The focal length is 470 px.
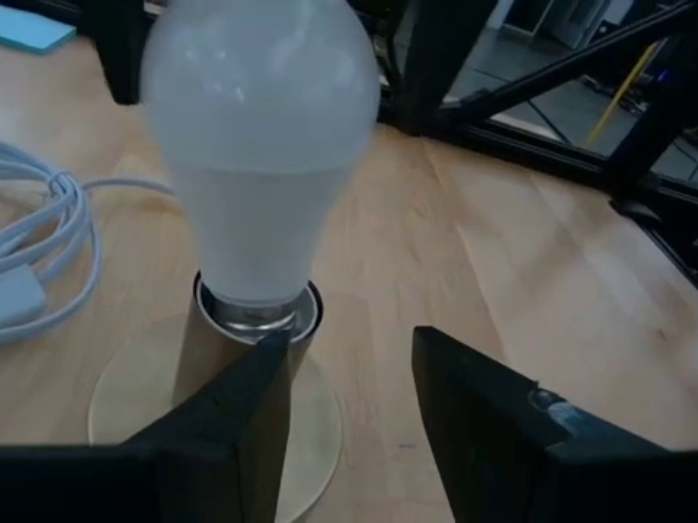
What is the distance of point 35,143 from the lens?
29.1 cm

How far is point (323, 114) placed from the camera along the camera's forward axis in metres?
0.103

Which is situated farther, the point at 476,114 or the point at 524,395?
the point at 476,114

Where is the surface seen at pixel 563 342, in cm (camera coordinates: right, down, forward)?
(13.9, 5.3, 32.0)

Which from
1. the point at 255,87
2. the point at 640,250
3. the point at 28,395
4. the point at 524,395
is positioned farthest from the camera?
the point at 640,250

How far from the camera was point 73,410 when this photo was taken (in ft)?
0.564

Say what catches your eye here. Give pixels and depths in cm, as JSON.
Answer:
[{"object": "blue note", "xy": [13, 26], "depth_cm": 39.2}]

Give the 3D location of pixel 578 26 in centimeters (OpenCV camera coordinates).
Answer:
(221.0, -228.1, 477.2)

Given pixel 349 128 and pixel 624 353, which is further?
pixel 624 353

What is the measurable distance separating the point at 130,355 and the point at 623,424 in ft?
0.875

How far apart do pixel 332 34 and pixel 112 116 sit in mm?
308

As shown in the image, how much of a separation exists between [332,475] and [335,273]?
0.426 feet

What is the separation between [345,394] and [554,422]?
0.549ft

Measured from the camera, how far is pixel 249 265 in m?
0.125

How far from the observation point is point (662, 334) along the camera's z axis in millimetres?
371

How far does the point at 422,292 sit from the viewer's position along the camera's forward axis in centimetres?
30.8

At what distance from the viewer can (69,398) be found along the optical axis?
17.5 centimetres

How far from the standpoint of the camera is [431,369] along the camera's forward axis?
9.3 cm
